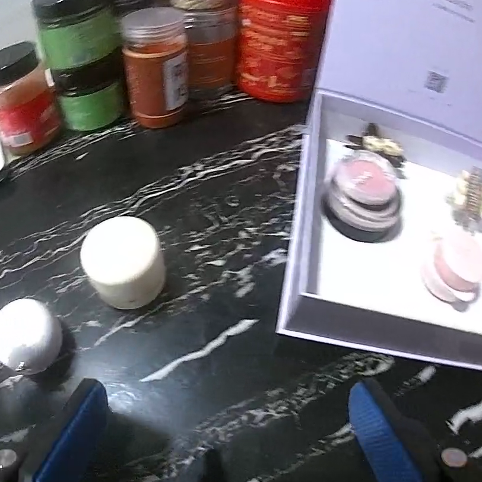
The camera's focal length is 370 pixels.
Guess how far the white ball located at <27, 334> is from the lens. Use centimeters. The range from the camera to the white ball located at <27, 334> is 21.0 centimeters.
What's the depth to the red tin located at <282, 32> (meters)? Along the camera's viewing axis, the red tin located at <282, 32> is 0.300 meters out.
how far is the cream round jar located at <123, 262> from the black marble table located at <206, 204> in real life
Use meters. The distance of the black marble table located at <206, 204> from the cream round jar located at <123, 262> is about 0.113 meters.
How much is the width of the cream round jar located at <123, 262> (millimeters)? To fit around the cream round jar located at <123, 262>, the fingers should spread 53 millimeters.
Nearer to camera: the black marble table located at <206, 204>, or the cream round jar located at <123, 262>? Of the black marble table located at <206, 204> and the cream round jar located at <123, 262>, nearest the camera position is the cream round jar.
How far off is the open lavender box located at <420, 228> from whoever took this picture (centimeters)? From the lens, the open lavender box located at <420, 228> is about 30.8 centimeters away.
